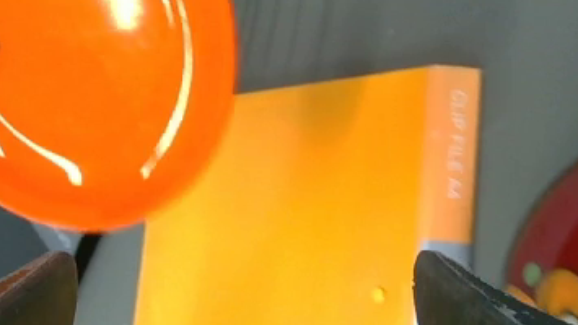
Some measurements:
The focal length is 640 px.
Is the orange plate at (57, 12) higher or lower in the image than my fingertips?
higher
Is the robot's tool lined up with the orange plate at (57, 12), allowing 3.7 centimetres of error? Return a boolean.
false
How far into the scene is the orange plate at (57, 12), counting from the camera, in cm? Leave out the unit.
23.9
